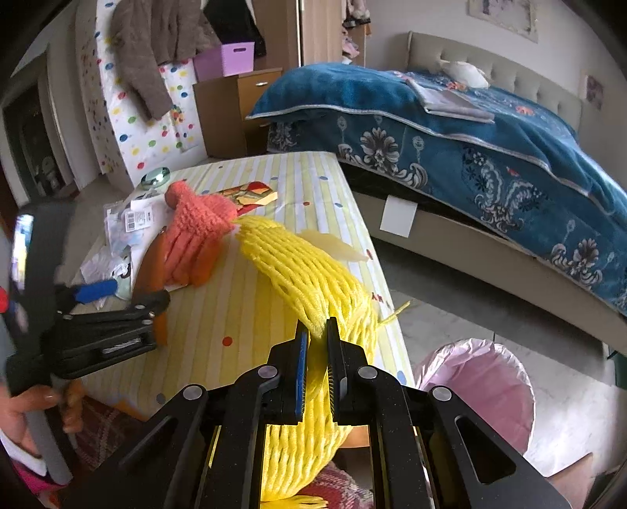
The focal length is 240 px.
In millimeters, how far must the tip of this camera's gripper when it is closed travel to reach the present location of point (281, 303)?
92

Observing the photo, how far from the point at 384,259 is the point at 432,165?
1.388ft

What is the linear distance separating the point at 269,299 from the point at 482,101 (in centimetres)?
186.6

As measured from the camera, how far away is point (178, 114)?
1135 millimetres

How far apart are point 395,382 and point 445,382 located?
41.9 centimetres

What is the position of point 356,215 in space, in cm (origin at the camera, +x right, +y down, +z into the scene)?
(5.9, -7.4, 34.5)

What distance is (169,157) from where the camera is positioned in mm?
1244

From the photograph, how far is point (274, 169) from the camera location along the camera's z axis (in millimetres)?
402

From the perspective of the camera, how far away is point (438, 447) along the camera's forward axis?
48 mm

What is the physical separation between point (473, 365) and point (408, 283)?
0.425 meters

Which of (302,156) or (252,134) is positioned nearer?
(302,156)

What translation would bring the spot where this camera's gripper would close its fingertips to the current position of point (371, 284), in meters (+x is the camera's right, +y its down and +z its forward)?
(0.056, -0.017, 0.115)

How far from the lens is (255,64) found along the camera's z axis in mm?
1142

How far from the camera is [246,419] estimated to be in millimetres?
55

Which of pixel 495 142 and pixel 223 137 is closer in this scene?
pixel 495 142

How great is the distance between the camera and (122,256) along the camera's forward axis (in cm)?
22.6

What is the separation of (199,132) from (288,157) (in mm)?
1382

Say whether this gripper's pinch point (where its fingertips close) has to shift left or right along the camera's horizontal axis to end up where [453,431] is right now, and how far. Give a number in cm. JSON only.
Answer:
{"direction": "right", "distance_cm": 3.7}

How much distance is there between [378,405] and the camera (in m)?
0.062

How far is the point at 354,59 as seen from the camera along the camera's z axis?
5.415 feet

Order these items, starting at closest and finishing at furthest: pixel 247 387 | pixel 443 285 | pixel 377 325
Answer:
pixel 247 387
pixel 377 325
pixel 443 285

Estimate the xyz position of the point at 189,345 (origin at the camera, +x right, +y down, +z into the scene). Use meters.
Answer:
(-0.112, 0.070, 0.183)

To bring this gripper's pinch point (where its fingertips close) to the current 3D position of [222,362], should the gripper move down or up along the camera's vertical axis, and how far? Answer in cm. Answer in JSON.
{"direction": "down", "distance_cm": 4.2}

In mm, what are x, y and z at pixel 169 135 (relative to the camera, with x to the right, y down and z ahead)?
(-933, -826, 1157)

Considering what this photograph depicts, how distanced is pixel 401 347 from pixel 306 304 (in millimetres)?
132

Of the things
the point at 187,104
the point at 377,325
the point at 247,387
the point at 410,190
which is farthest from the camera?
the point at 187,104
